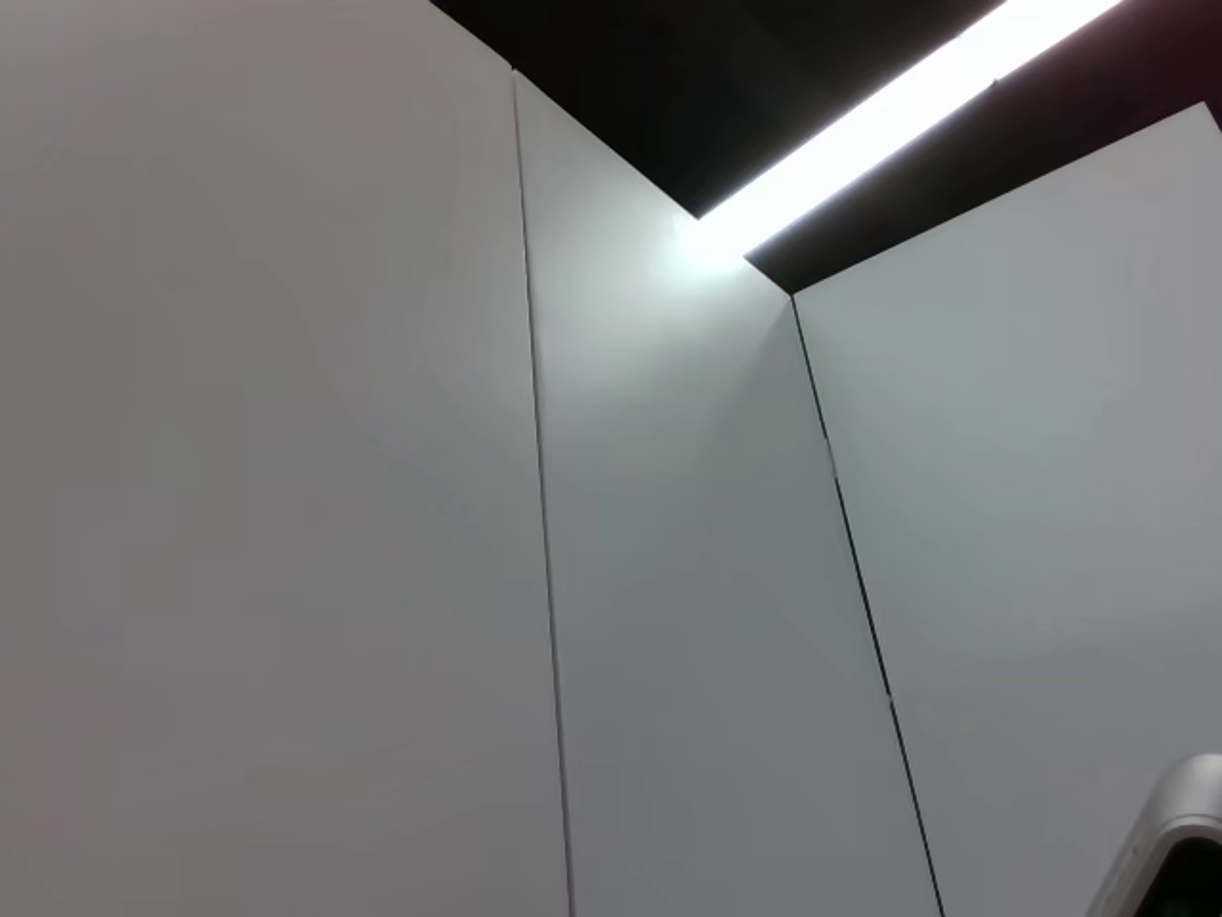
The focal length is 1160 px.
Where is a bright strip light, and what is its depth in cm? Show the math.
Location: (898, 106)
Edge pixels: (884, 87), (917, 136)
Apparent span = sqrt((917 - 884)^2 + (136 - 87)^2) = 59 px
Actual span ≈ 12.6 cm
Distance = focal length * actual span / apparent span = 1160 * 12.6 / 59 = 247.7 cm
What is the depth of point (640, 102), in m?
3.01
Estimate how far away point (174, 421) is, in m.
0.50
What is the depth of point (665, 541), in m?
0.79
